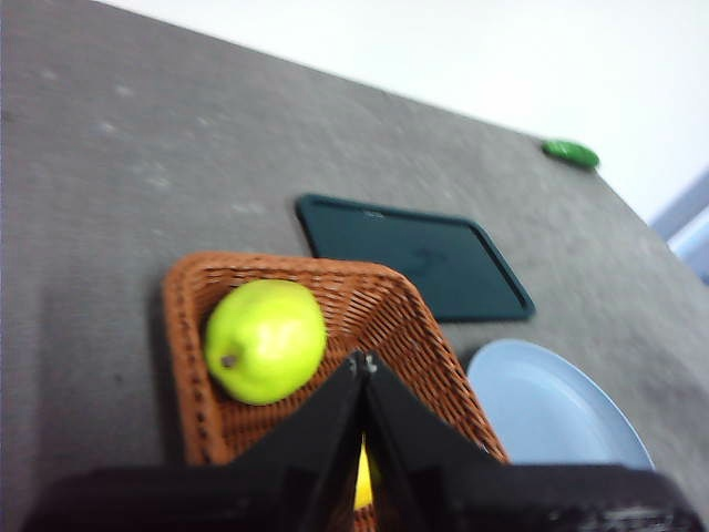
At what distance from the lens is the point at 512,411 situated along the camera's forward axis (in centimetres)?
44.9

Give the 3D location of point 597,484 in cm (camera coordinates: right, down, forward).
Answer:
(2.5, 2.3, 5.4)

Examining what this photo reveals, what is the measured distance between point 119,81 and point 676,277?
2.948 ft

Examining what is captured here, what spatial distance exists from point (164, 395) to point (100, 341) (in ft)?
0.173

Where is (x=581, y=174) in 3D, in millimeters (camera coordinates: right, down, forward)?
(446, -188, 1033)

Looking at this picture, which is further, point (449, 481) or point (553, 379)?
point (553, 379)

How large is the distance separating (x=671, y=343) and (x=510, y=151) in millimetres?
420

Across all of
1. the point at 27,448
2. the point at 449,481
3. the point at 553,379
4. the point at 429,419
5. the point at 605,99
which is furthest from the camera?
the point at 605,99

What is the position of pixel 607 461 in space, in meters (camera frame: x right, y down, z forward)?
(0.223, 0.178, 0.462)

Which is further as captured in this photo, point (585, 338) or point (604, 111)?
point (604, 111)

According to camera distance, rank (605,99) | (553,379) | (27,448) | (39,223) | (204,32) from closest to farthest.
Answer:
(27,448) < (39,223) < (553,379) < (204,32) < (605,99)

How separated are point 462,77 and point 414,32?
14.0 cm

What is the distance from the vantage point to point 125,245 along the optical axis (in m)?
0.375

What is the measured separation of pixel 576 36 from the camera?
2.922 feet

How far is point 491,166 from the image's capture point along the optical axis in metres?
0.832

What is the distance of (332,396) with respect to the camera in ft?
0.337

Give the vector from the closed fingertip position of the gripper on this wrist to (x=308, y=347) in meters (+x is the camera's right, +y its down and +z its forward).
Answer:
(-0.032, 0.021, 0.162)

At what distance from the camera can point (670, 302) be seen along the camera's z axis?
79.6 centimetres

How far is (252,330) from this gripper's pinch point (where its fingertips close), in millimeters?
157

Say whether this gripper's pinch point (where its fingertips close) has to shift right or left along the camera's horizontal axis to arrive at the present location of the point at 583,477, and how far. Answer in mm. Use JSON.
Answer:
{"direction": "right", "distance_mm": 24}

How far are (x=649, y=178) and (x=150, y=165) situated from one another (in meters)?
1.276

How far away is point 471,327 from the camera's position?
50.7cm

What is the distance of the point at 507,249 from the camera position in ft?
2.152

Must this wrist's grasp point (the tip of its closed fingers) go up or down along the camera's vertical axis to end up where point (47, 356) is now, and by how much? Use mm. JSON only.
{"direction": "down", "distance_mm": 25}

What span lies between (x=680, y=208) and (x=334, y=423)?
5.136ft

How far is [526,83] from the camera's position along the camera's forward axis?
37.07 inches
